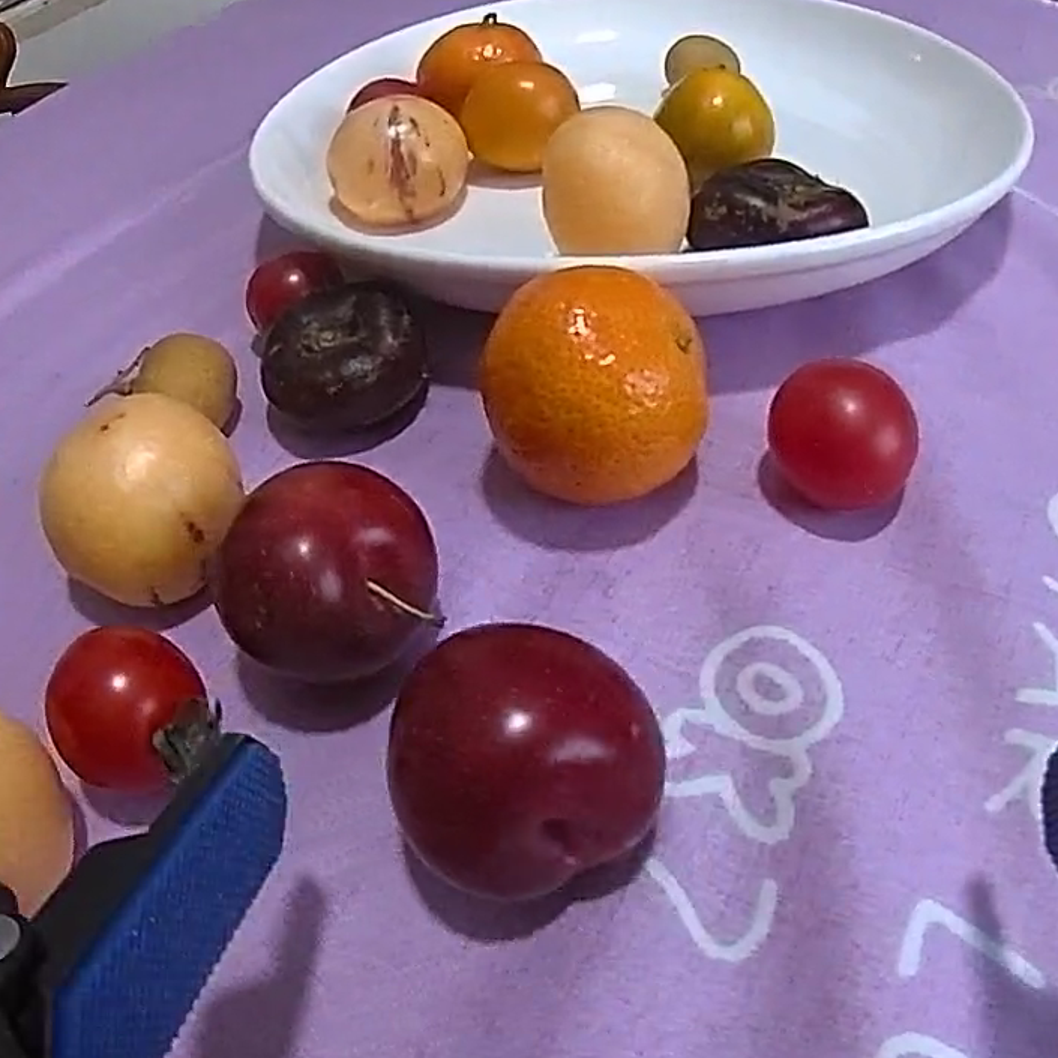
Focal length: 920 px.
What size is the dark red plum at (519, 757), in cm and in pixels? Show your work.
Real size: about 4.0 cm
Edges: (457, 632), (581, 879)
Size in pixels = sqrt((581 - 457)^2 + (879 - 632)^2) = 276 px
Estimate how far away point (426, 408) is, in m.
0.223
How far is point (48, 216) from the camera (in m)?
0.331
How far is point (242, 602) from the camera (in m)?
0.146
